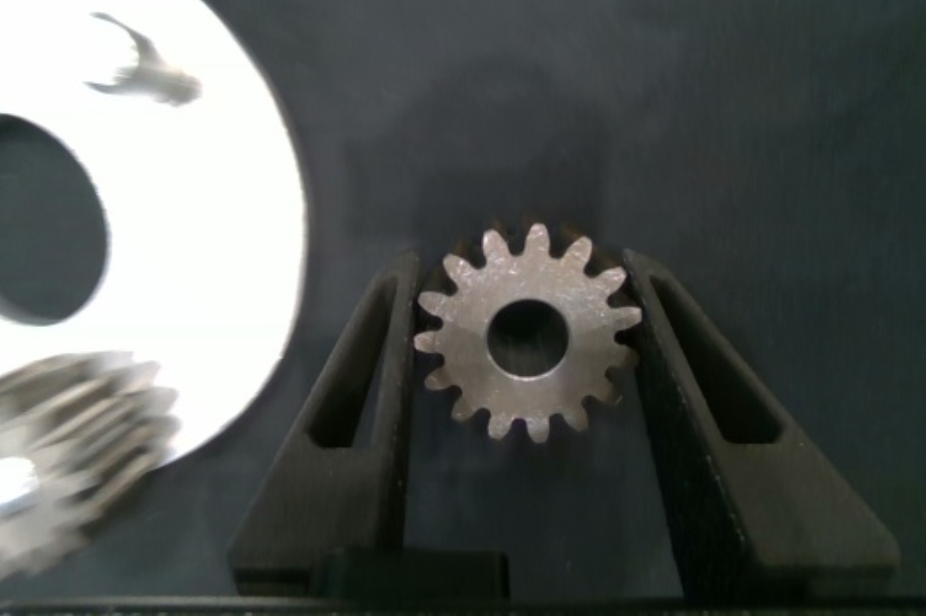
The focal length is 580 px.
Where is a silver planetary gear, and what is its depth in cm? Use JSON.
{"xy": [32, 450], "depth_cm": 11.8}
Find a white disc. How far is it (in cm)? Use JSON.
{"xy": [191, 165], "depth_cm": 13.2}
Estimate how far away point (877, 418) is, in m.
0.143
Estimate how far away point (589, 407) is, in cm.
14.7
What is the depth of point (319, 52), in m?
0.131
